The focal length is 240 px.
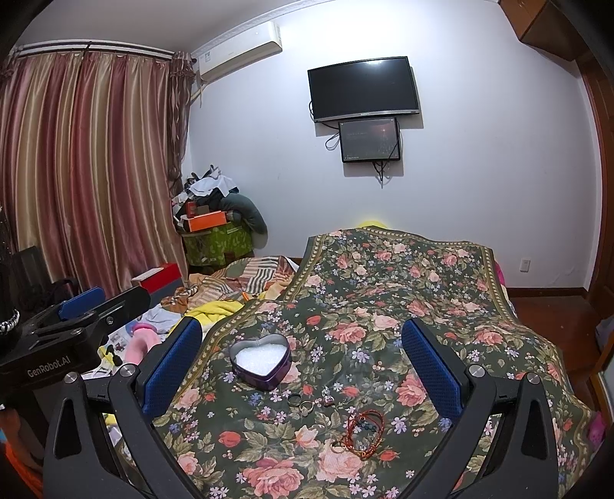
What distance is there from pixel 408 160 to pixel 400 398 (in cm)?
147.4

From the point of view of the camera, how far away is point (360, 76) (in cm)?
121.7

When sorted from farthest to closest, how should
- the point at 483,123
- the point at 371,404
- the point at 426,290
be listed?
the point at 483,123, the point at 426,290, the point at 371,404

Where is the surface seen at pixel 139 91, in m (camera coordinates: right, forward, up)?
(-1.401, 1.354, 1.427)

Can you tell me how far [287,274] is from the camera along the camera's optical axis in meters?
1.215

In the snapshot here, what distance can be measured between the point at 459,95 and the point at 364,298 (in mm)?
1539

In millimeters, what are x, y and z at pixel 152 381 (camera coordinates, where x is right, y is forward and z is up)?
(-52, 63, -45)

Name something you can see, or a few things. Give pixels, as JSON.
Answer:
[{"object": "dark ring", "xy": [294, 399]}]

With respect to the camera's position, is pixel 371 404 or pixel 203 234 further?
pixel 203 234

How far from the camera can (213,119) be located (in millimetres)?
1848

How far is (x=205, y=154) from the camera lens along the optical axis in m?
2.001

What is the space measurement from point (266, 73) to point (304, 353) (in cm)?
202.3

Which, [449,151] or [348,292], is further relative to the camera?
[449,151]

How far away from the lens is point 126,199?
1.449 metres

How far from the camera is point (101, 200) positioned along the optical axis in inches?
49.89

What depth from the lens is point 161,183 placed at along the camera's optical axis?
169.9 centimetres

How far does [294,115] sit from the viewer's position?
156.2 centimetres

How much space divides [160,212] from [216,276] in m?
0.894
